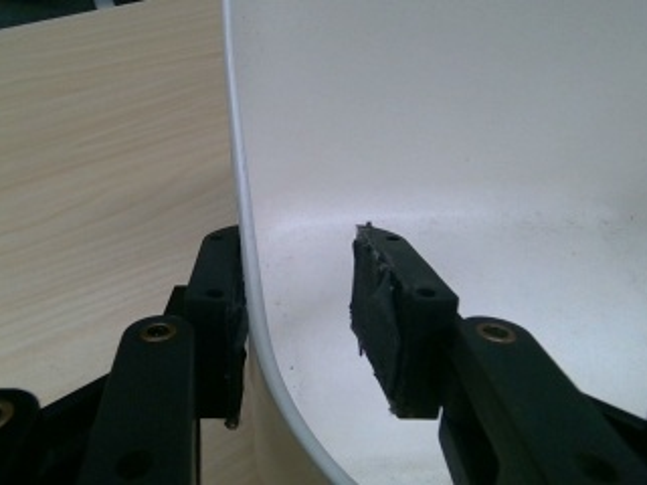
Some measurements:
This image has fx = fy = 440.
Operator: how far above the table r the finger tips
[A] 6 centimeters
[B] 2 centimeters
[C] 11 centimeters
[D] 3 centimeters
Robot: [C] 11 centimeters
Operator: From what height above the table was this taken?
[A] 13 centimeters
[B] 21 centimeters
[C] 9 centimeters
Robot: [B] 21 centimeters
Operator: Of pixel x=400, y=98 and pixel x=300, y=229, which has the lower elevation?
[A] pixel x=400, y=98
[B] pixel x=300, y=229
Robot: [B] pixel x=300, y=229
